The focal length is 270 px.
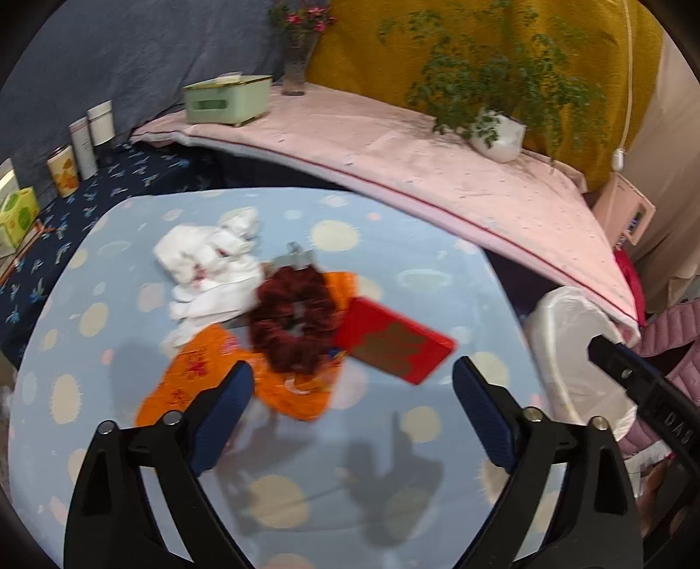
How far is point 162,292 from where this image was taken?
0.248 m

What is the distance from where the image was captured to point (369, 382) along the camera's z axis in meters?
0.222

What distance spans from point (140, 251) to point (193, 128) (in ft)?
1.265

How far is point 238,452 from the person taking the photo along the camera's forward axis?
0.543 ft

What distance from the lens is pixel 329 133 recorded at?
518mm

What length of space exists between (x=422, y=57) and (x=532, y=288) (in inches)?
33.90

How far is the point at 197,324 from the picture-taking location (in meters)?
0.211

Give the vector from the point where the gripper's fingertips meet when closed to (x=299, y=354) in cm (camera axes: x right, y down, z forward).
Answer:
(-3.8, 1.6, 5.9)

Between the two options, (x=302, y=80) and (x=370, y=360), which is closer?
(x=370, y=360)

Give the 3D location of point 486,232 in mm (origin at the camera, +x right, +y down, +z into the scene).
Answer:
(204, -79, 366)

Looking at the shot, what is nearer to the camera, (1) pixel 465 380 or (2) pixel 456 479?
(1) pixel 465 380

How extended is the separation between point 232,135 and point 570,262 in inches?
26.90

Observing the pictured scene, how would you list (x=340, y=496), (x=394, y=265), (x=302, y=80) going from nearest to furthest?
(x=340, y=496) → (x=394, y=265) → (x=302, y=80)

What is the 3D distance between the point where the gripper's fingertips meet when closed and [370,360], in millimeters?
101

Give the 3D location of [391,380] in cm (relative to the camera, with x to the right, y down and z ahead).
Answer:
(3.5, 8.4, 22.6)

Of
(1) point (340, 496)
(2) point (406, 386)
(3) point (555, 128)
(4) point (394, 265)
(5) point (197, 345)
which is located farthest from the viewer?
(3) point (555, 128)

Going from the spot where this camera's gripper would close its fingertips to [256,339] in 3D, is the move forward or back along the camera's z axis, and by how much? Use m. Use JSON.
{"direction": "forward", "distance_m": 0.062}

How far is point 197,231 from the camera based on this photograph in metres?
0.262

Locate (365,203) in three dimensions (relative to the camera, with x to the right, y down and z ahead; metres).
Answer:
(0.021, -0.125, 0.402)

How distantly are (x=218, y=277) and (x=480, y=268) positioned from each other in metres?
0.326

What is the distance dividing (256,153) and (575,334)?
0.671m

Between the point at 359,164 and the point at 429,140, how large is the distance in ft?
1.058

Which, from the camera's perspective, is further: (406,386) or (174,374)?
(406,386)

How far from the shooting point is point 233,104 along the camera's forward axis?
442mm

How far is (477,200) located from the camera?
1.333ft

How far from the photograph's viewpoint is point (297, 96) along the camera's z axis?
803 mm

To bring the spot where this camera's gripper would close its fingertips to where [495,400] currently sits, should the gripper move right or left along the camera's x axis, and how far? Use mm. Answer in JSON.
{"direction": "right", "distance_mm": 50}
